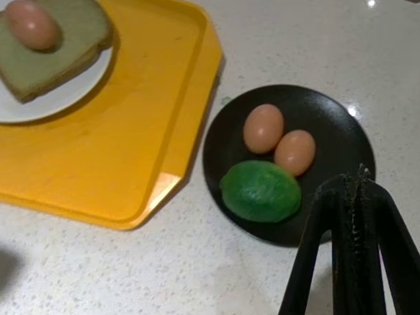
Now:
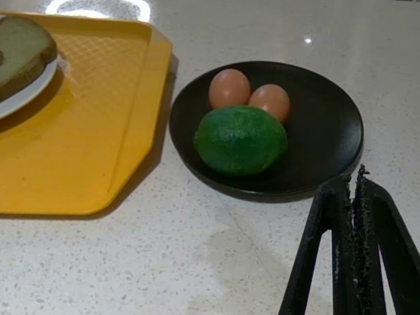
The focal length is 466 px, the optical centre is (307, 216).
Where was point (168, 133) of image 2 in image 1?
[200, 154]
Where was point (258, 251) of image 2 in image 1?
[254, 291]
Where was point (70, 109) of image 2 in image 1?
[117, 105]
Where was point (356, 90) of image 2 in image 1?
[383, 133]
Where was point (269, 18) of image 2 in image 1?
[325, 20]
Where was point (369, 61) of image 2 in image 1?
[406, 100]
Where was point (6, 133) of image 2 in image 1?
[59, 122]
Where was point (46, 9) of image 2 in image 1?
out of view
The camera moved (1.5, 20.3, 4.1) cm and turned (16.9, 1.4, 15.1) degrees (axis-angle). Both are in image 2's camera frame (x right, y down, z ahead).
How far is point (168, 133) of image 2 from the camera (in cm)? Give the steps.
Match in image 1: (200, 154)
Lens distortion: small
With the camera's turn undone = (200, 154) rotated by (-16.9, -1.4, -15.1) degrees = (192, 323)
Disparity in y = 323 - 133 = 190 px
Pixels from centre = 323 - 216 = 107 px
Depth = (focal length * move down - pixels from centre * move ahead) / disparity = (466 * 20.3 - 107 * 4.1) / 190 = (9459.8 - 438.7) / 190 = 9021.1 / 190 = 47.5 cm
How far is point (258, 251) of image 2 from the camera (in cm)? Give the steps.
Match in image 1: (254, 291)
Lens distortion: small
With the camera's turn undone = (254, 291) rotated by (-16.9, -1.4, -15.1) degrees = (279, 457)
Disparity in y = 457 - 251 = 206 px
Pixels from centre = 457 - 216 = 241 px
Depth = (focal length * move down - pixels from centre * move ahead) / disparity = (466 * 20.3 - 241 * 4.1) / 206 = (9459.8 - 988.1) / 206 = 8471.7 / 206 = 41.1 cm
